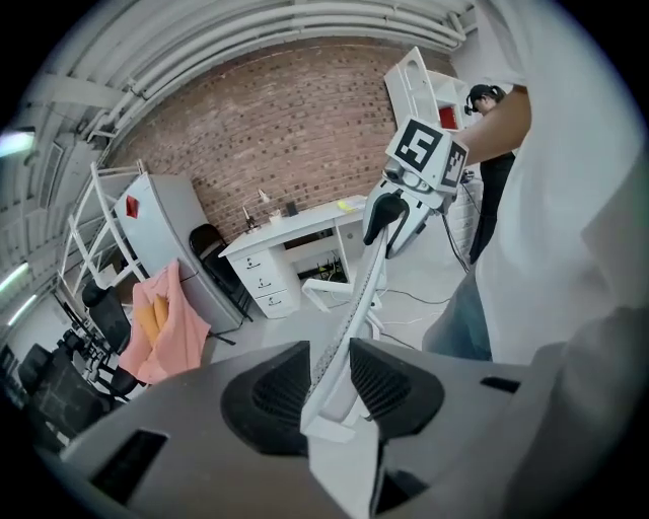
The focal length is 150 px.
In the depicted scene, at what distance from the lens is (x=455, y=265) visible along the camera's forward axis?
1233mm

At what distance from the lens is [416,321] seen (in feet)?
3.106

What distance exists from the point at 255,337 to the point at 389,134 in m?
2.353

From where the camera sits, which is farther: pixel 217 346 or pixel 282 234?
pixel 217 346

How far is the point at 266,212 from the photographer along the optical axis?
1428mm

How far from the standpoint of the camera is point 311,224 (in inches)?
38.15

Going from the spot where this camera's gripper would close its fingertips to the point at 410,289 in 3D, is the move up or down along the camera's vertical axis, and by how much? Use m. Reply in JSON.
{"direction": "down", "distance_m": 0.182}

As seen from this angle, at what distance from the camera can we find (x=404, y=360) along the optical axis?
0.069m

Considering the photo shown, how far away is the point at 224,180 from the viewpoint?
3.974ft

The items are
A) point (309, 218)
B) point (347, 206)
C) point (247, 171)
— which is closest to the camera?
point (347, 206)

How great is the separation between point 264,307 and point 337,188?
132.4 cm

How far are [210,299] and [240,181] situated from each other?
43.52 inches

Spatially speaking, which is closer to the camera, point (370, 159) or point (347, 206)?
point (347, 206)

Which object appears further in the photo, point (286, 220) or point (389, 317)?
point (286, 220)

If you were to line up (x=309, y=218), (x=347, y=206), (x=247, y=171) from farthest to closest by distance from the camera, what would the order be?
(x=247, y=171) > (x=309, y=218) > (x=347, y=206)

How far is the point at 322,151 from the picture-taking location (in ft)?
4.089

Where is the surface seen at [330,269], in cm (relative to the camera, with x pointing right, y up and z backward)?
(3.2, -8.5, -173.9)

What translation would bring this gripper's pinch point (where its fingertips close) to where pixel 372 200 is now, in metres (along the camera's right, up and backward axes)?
(0.066, 0.155, -0.126)

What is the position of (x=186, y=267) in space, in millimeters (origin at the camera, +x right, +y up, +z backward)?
(-1073, -41, -922)

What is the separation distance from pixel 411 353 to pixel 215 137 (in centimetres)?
187.6

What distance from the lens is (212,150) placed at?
105.0cm

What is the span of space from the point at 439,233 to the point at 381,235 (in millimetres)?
1378

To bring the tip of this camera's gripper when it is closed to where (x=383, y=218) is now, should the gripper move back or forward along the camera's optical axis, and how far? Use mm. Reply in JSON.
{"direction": "forward", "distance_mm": 137}

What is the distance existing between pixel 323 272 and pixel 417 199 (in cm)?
157.7

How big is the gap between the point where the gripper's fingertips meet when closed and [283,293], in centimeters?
120.8

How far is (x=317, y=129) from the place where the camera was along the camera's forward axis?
1.141 meters

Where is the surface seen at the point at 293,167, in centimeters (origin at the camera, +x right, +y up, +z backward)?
(-31.4, 87.7, -127.8)
